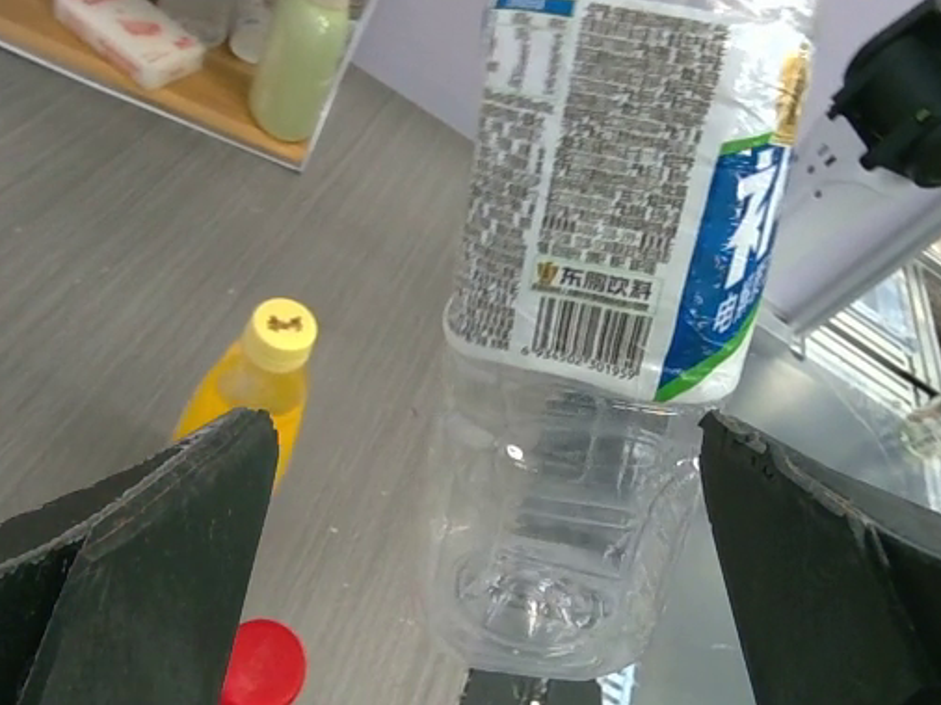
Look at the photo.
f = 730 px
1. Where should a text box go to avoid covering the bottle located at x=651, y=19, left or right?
left
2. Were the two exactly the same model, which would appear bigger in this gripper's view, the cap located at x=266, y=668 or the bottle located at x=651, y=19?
the bottle
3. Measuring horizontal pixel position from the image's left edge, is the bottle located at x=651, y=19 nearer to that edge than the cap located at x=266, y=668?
no
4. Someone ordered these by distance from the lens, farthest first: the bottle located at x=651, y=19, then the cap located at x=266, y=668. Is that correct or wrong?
wrong
